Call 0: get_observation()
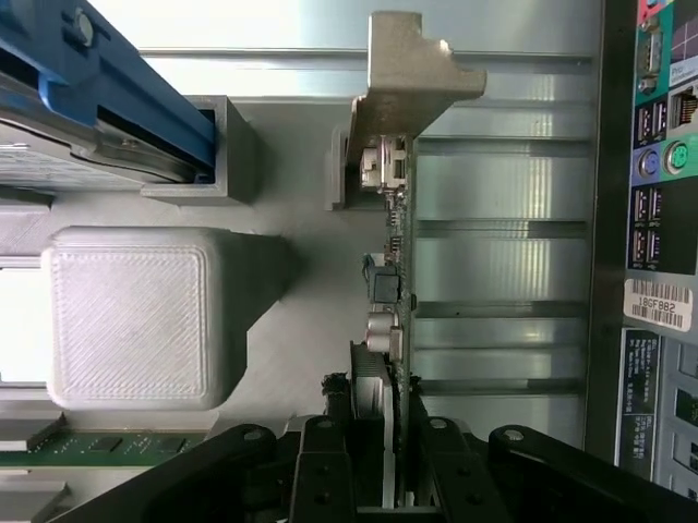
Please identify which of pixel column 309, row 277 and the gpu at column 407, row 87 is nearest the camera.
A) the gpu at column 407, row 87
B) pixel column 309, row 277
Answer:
A)
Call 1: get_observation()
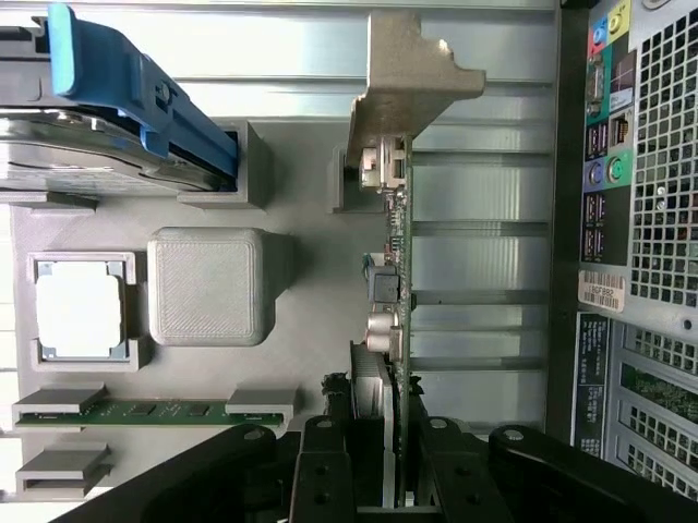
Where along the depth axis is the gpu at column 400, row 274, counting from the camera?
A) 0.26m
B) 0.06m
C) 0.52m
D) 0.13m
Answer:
D)
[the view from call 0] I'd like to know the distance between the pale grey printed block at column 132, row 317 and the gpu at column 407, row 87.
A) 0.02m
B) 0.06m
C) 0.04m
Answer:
B)
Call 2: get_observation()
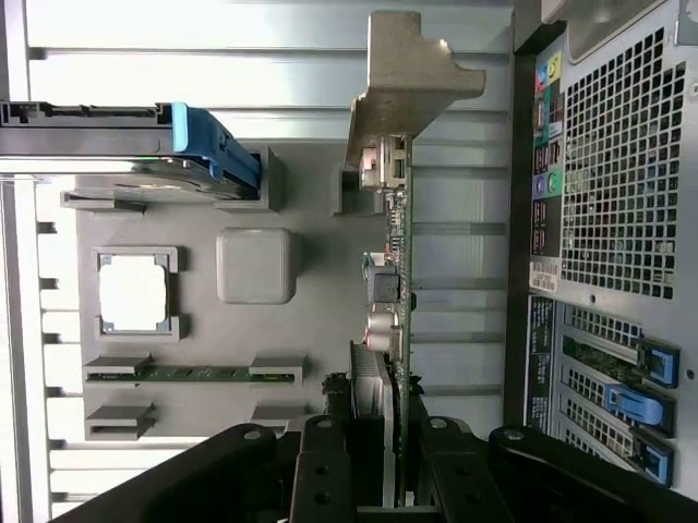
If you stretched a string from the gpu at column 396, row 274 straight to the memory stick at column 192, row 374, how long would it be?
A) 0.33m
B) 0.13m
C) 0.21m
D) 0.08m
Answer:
C)
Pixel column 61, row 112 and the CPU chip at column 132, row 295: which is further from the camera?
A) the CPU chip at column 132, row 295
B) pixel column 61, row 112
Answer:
A)
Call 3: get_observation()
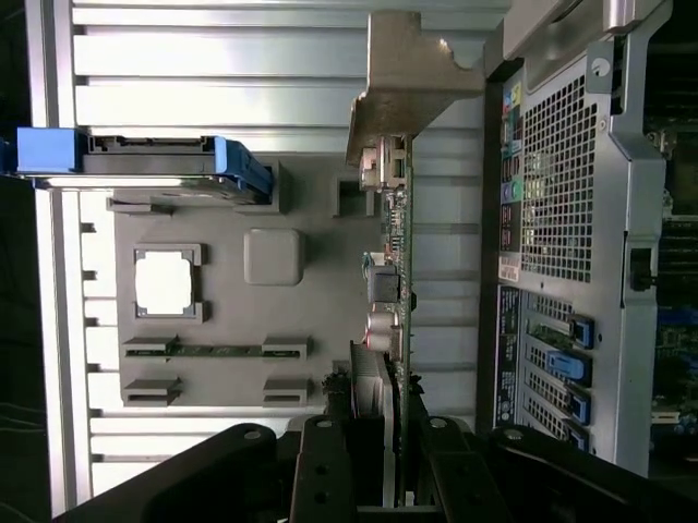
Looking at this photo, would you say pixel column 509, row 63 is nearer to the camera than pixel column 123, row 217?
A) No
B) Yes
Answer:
B)
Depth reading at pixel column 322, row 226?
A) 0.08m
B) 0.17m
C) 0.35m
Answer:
C)
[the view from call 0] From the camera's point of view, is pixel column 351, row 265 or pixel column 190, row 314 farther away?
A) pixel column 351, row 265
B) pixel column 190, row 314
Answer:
A)
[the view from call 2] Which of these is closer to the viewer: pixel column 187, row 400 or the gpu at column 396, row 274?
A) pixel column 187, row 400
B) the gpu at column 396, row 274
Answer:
B)
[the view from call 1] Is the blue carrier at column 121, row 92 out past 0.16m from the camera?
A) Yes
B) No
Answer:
B)
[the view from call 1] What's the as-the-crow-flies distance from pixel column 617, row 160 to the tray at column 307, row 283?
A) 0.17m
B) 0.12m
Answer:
A)
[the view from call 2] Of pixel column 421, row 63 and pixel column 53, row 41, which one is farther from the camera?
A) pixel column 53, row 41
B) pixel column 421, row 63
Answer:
A)
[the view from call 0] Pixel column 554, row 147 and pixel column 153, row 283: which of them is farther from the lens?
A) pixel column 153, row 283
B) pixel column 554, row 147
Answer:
B)
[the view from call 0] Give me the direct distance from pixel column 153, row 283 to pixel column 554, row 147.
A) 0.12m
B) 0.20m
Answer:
B)
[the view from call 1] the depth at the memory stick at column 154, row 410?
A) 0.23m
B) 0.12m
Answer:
A)
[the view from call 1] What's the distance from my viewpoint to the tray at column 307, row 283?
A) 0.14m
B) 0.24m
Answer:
B)
